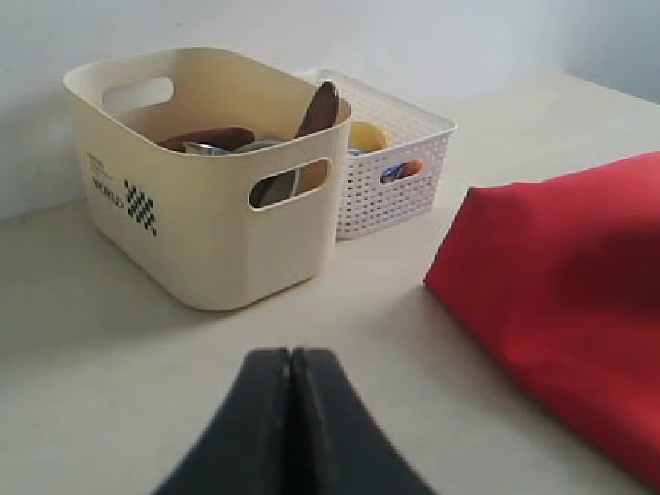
Between the cloth near (611, 313) and pixel (521, 457), the nearer to the camera turns out to be pixel (521, 457).
Between pixel (17, 494) and the bin near (207, 199), the greater distance from the camera belongs to the bin near (207, 199).
Between pixel (440, 468) and pixel (619, 310), the greater distance from the camera belongs to pixel (619, 310).
From where the picture was taken, pixel (362, 376) is about 21 inches away.
